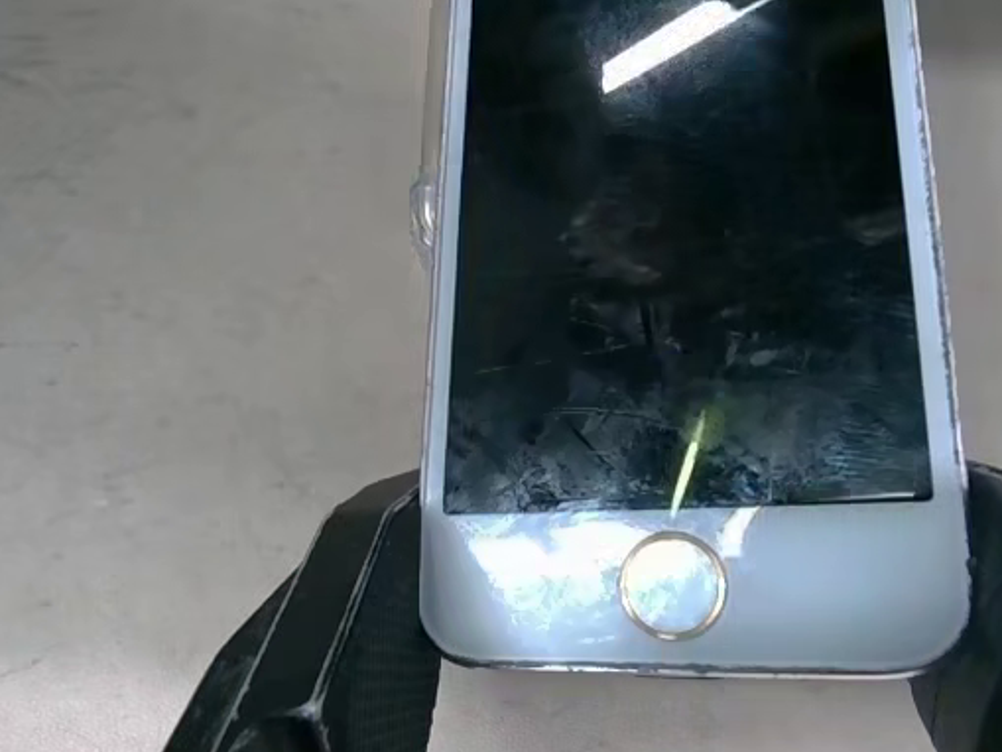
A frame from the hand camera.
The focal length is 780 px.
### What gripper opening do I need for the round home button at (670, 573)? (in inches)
0.4 inches

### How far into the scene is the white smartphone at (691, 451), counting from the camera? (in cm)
7.9 centimeters

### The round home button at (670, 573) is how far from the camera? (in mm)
76 millimeters

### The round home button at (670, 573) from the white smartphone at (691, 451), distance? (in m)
0.012 meters

